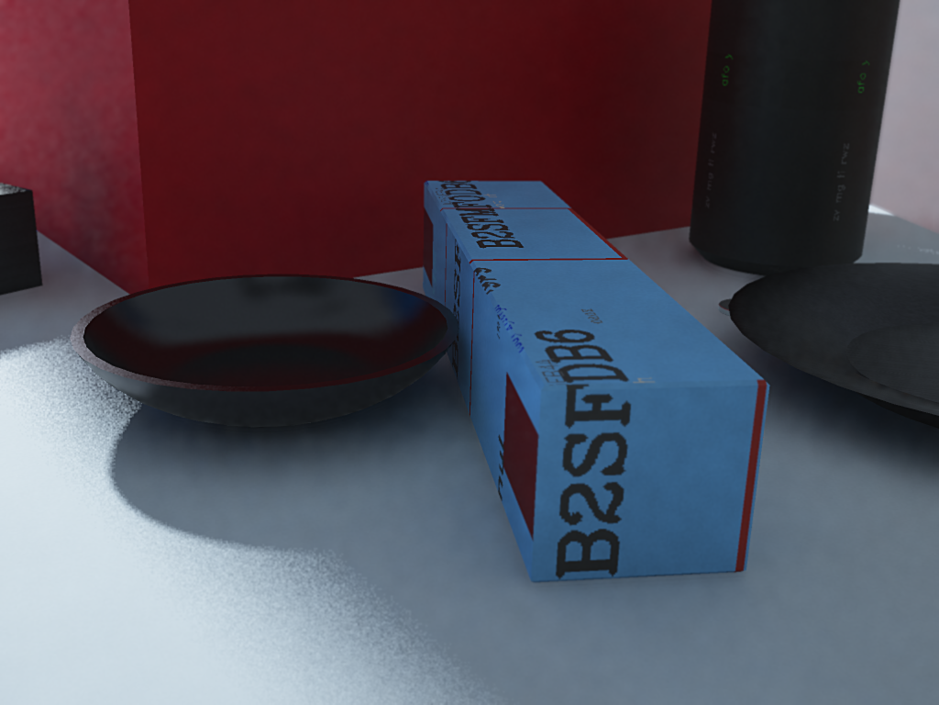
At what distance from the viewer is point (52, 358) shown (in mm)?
306

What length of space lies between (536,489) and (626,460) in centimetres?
1.7

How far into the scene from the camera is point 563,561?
7.77 inches

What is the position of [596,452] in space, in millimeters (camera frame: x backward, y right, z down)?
(-191, 23, 18)

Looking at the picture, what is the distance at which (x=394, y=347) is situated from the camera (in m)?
0.299

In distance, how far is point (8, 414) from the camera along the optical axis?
26.7 centimetres

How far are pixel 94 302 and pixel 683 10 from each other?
26.9cm

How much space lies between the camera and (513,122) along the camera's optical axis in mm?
420

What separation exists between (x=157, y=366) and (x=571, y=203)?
216 millimetres

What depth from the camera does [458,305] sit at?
0.290 m

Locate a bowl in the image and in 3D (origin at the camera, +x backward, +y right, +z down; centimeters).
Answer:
[265, 346], at (-30.8, -5.8, -0.2)

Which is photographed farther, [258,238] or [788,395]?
[258,238]

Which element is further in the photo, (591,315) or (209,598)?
(591,315)

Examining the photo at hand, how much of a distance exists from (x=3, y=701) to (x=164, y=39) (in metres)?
0.226

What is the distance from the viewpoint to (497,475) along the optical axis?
0.762ft

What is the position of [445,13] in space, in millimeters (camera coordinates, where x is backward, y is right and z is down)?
(-387, -9, -122)

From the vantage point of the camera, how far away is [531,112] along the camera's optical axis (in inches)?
16.66

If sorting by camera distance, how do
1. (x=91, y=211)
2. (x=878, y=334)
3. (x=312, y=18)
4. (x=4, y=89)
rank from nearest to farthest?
(x=878, y=334), (x=312, y=18), (x=91, y=211), (x=4, y=89)
